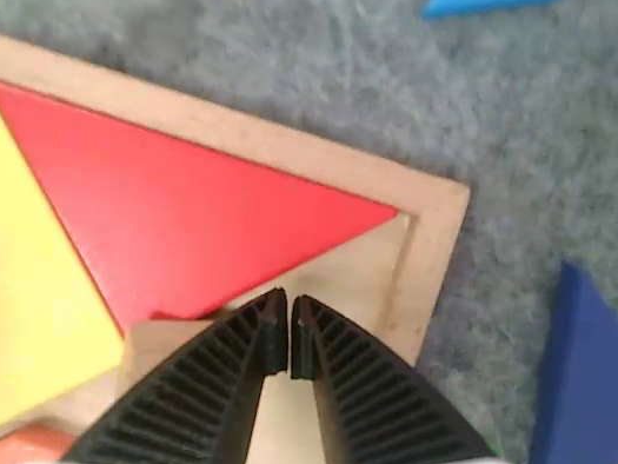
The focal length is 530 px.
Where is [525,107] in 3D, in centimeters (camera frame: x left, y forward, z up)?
(-5.6, 13.7, 3.2)

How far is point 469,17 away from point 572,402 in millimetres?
100

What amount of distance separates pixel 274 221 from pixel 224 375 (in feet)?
0.144

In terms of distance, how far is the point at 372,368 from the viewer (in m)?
0.098

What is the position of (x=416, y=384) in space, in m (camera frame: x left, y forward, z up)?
(-0.019, 0.094, -0.027)

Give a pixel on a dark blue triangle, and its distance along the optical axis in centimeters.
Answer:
(593, 389), 13.6 centimeters

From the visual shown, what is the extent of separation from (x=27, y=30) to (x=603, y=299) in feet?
0.510

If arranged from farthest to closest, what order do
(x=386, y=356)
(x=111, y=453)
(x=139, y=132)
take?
1. (x=139, y=132)
2. (x=386, y=356)
3. (x=111, y=453)

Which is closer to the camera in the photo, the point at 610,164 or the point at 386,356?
the point at 386,356

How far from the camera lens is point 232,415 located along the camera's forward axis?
92 millimetres

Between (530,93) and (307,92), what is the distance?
5.7 centimetres

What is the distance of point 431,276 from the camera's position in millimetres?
133

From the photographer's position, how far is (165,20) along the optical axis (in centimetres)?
13.0

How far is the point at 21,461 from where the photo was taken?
0.421 ft

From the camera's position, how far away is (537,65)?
0.136 m

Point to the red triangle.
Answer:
[177, 218]

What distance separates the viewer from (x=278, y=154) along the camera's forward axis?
5.10 inches

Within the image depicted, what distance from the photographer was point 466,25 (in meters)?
0.134

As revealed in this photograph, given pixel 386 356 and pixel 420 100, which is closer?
pixel 386 356
